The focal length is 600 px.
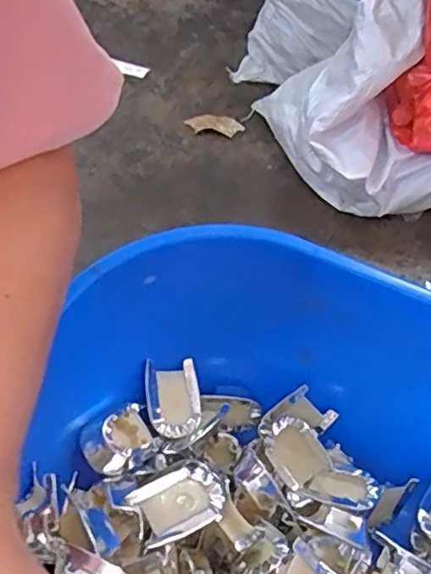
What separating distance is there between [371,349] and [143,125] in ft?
3.262

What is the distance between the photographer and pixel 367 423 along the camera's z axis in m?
0.429

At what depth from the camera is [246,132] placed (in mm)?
1284

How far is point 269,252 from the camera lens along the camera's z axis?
1.291 feet

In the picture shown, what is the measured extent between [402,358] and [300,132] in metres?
0.811

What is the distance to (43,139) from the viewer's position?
0.265 m

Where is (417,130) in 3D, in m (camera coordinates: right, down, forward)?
(0.353, -0.271, 1.021)

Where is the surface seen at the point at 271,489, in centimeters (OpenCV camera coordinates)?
(3.7, 13.2, 38.3)

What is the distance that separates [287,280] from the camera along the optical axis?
40.0 cm

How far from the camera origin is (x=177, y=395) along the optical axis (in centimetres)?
43.7

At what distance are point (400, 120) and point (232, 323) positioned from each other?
32.08 inches

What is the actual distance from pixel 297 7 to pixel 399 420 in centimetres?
102.7

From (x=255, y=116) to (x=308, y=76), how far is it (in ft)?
0.485

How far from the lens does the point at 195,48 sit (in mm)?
1428

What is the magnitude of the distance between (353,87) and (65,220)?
2.727ft

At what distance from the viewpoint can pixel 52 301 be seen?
11.22 inches

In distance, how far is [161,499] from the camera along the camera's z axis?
0.364 metres

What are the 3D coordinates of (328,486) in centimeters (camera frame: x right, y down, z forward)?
(8.1, 14.3, 41.4)
